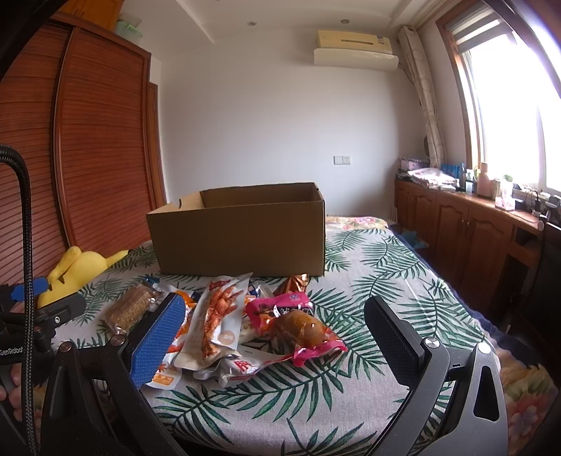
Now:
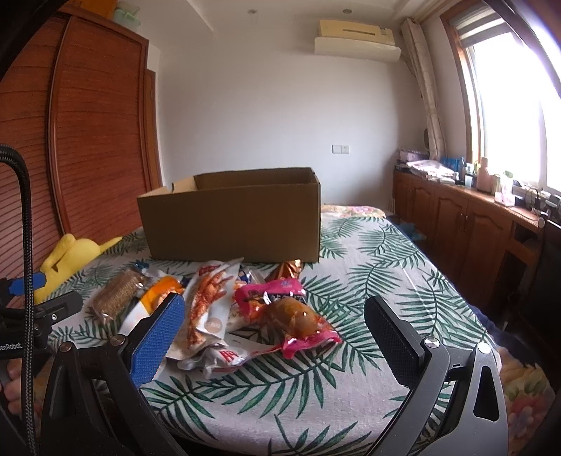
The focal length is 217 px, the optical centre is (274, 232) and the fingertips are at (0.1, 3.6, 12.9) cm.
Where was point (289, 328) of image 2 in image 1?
[298, 338]
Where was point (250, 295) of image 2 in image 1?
[261, 308]
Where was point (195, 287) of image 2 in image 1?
[206, 301]
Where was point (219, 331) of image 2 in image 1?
[232, 342]
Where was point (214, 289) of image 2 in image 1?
[225, 303]
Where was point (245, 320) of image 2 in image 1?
[257, 332]
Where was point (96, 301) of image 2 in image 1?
[108, 315]
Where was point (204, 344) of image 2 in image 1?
[219, 355]
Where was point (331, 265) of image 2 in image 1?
[336, 278]
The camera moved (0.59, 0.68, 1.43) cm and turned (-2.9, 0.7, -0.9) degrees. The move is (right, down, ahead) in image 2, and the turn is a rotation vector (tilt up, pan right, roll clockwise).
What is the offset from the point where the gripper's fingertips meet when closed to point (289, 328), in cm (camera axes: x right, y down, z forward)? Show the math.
In image 1: (298, 338)
Lens distortion: small
Without the rotation = (298, 338) rotated by (2.9, -0.7, 0.9) degrees = (293, 325)
Parallax in x = 293 - 289 = 4 px, too small to triangulate
Depth ≈ 17.4 cm
Right of the camera ≈ 1.3 cm
Down from the camera ≈ 8.3 cm
Offset = (right, down, depth) - fingertips = (1.3, 8.3, 17.4) - (0.1, 3.6, 12.9) = (1.2, 4.7, 4.5) cm
Between the fingers? no
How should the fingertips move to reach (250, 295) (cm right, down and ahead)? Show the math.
In image 1: (261, 308)
Lens distortion: small
Without the rotation = (261, 308) rotated by (2.9, -0.7, 0.9) degrees = (257, 296)
Parallax in x = 257 - 250 = 7 px, too small to triangulate
Depth ≈ 21.9 cm
Right of the camera ≈ -2.5 cm
Down from the camera ≈ 6.6 cm
Offset = (right, down, depth) - fingertips = (-2.5, 6.6, 21.9) - (0.1, 3.6, 12.9) = (-2.6, 3.0, 9.0) cm
Between the fingers? no
